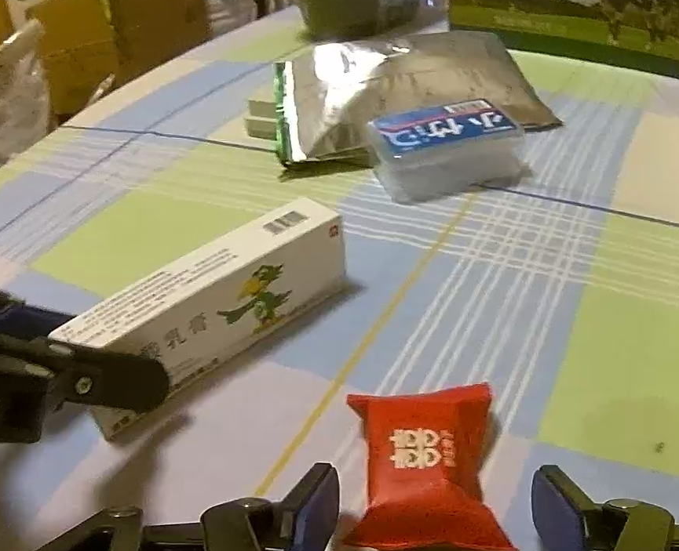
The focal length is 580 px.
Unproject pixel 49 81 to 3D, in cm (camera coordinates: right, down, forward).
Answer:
(-68.2, -45.6, 119.6)

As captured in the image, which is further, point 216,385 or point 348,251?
point 348,251

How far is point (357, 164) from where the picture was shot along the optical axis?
372 millimetres

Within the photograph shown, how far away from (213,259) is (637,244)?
20.6cm

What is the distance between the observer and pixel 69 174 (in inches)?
16.72

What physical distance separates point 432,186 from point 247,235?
0.435 ft

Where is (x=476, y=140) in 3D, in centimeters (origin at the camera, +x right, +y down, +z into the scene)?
(7.5, -7.7, 32.0)

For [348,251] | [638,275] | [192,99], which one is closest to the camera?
[638,275]

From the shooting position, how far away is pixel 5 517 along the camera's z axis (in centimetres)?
18.1

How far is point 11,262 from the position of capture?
1.077 ft

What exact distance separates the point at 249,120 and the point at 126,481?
29.2cm

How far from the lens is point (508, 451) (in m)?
0.183

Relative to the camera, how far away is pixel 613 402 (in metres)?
0.194

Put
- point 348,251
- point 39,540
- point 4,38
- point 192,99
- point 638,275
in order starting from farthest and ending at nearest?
1. point 4,38
2. point 192,99
3. point 348,251
4. point 638,275
5. point 39,540

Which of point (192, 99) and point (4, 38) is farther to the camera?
point (4, 38)

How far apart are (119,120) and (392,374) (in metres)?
0.404

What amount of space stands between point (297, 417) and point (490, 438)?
6.9 cm

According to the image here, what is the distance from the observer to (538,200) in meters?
0.316

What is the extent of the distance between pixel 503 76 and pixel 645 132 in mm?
114

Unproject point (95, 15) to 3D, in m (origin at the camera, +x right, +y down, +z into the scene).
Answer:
(-0.542, -0.564, 1.106)

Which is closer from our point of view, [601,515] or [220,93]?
[601,515]

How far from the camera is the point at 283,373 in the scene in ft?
0.744

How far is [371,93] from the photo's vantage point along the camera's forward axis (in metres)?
0.363
